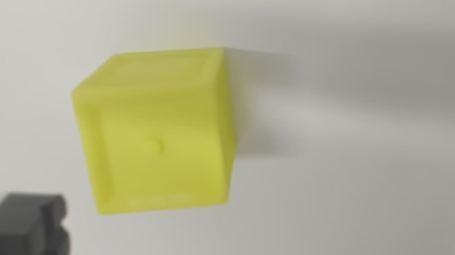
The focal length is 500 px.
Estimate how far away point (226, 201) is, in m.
0.209
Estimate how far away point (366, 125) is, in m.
0.254
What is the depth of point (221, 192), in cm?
20.7
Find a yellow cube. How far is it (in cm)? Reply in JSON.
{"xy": [153, 109], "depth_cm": 19.9}
